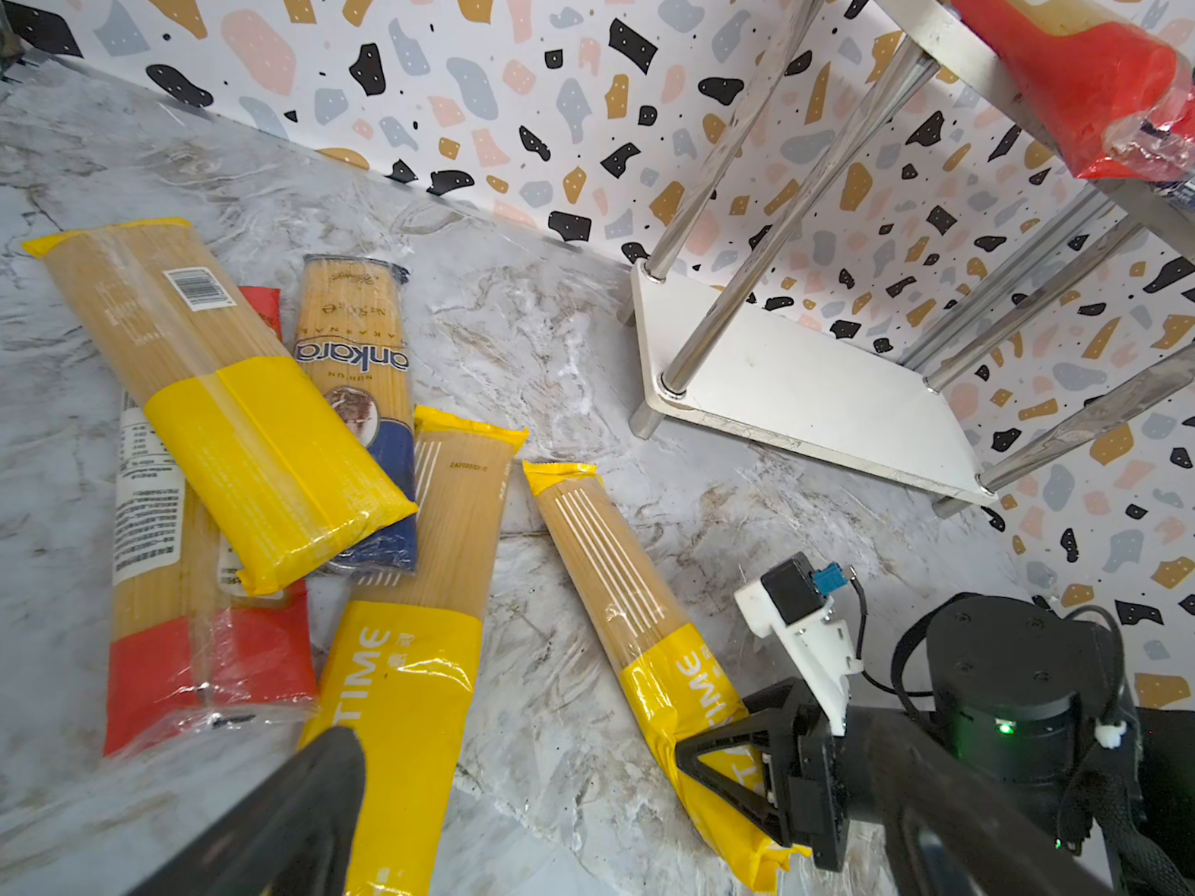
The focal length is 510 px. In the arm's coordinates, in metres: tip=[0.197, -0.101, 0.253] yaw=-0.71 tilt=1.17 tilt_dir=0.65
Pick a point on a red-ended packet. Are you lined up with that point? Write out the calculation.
Red-ended packet: pixel (207, 670)
Going straight down, the gripper lands at: (418, 843)
Error right in the image ≈ -0.111 m
Error up in the image ≈ 0.062 m
Image right, in the arm's axes = (cos(yaw), sin(yaw)) = (cos(-0.71), sin(-0.71)) = (0.758, -0.652)
Image up, in the arm's axes = (-sin(yaw), cos(yaw)) = (0.652, 0.758)
Move = error right · image right + error up · image up = -0.111 · (0.758, -0.652) + 0.062 · (0.652, 0.758) = (-0.044, 0.119) m
Goal = tip + move = (0.197, -0.101) + (-0.044, 0.119) = (0.153, 0.018) m
Length of the move = √((-0.044)² + 0.119²) = 0.127 m
Lined up (within 0.02 m)? 0.127 ≥ 0.02, so no
